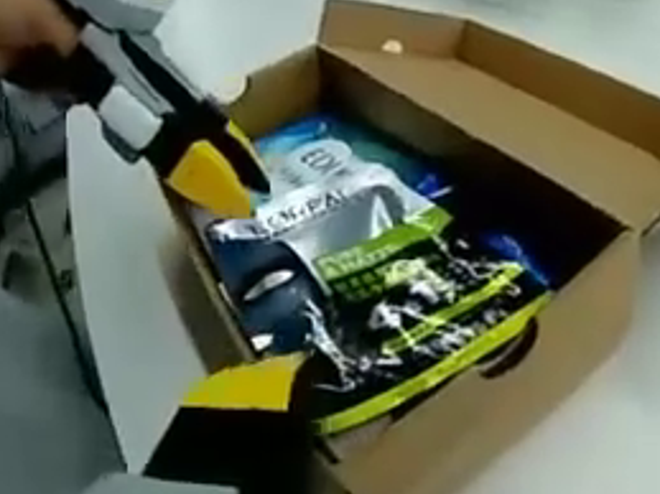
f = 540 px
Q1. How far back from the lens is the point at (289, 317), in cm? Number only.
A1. 24.0

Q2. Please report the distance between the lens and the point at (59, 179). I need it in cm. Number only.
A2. 216.5

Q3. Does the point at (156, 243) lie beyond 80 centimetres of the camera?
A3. no

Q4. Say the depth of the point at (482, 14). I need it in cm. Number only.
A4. 58.3

